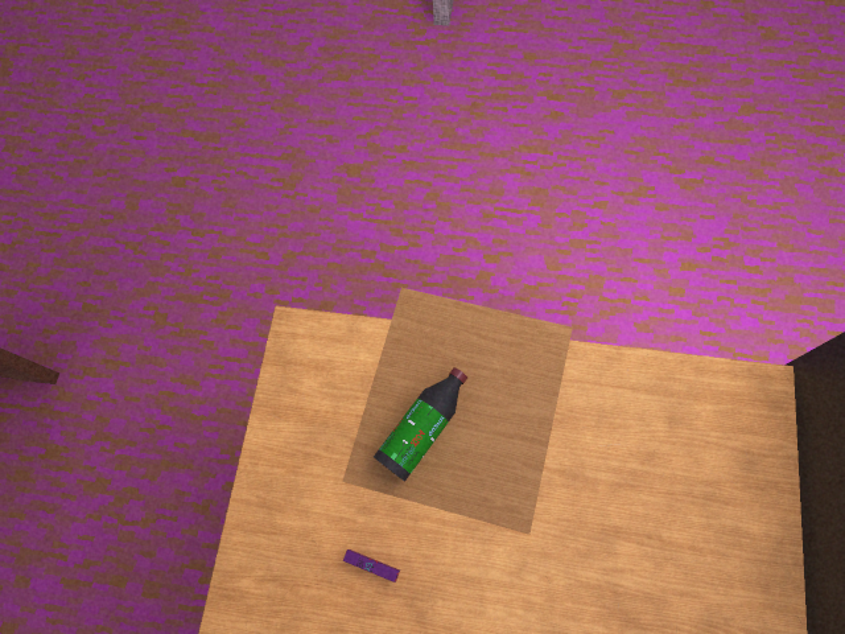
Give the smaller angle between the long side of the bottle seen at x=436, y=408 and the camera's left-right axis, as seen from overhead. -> About 53 deg.
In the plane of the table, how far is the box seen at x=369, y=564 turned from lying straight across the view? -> About 21 deg.
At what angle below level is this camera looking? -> About 70 deg.
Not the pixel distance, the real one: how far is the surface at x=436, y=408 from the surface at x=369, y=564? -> About 10.3 inches.
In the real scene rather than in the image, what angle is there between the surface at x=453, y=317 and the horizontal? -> About 0 deg.
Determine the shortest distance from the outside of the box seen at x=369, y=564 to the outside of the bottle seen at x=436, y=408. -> About 5.0 inches.
